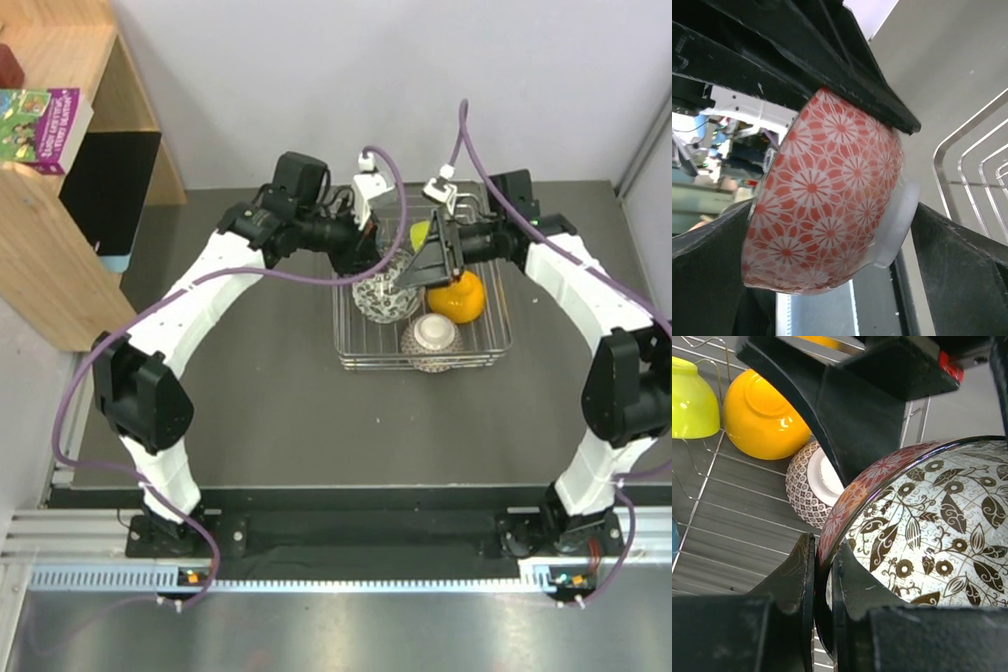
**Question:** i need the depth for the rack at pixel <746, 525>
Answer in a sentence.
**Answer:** The camera's distance to the rack at pixel <746, 525> comes out to 378mm.

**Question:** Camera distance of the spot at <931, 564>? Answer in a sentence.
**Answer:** The distance between the lens and the spot at <931, 564> is 182mm.

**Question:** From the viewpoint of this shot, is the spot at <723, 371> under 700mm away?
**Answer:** yes

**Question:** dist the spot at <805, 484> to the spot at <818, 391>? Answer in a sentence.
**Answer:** The estimated distance from the spot at <818, 391> to the spot at <805, 484> is 185mm.

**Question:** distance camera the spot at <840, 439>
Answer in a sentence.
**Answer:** In camera coordinates, the spot at <840, 439> has a depth of 162mm.

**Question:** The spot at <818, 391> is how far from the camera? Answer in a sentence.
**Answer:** The image puts the spot at <818, 391> at a depth of 153mm.

